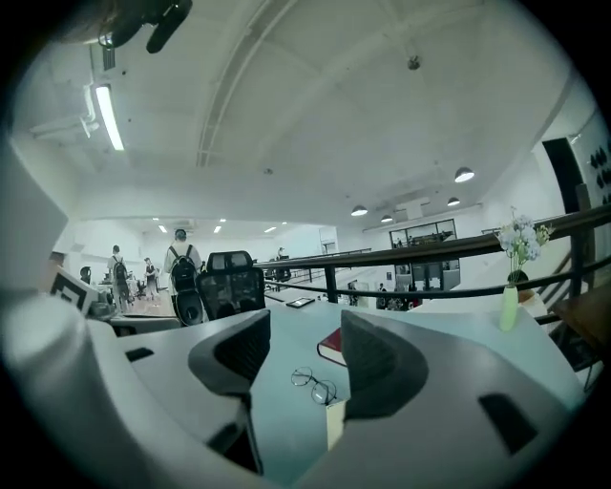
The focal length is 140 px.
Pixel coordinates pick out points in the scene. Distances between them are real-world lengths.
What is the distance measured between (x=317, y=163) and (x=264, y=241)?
13.047ft

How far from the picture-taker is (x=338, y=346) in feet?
1.080

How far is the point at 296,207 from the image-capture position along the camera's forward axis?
4.375m

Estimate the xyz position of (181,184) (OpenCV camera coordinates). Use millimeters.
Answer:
(-2713, -1257, 2464)

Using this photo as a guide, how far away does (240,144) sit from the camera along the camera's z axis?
8.471 ft

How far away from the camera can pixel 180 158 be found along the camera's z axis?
222.4 cm

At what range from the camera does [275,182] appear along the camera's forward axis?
153.11 inches

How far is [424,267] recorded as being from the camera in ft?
18.009

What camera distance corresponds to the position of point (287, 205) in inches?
164.64

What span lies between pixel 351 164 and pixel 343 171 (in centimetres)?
34.2

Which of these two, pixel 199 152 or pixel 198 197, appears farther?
pixel 198 197

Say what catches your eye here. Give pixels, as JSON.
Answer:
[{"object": "thin cream box", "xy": [334, 424]}]

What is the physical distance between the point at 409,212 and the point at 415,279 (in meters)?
3.274

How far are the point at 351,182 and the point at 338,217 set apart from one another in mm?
1519

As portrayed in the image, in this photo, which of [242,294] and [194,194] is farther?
[194,194]

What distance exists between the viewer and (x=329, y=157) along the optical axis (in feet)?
10.917

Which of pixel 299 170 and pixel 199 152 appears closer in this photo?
pixel 199 152

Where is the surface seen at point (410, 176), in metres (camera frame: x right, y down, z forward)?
(3.630, -2.257, 4.031)
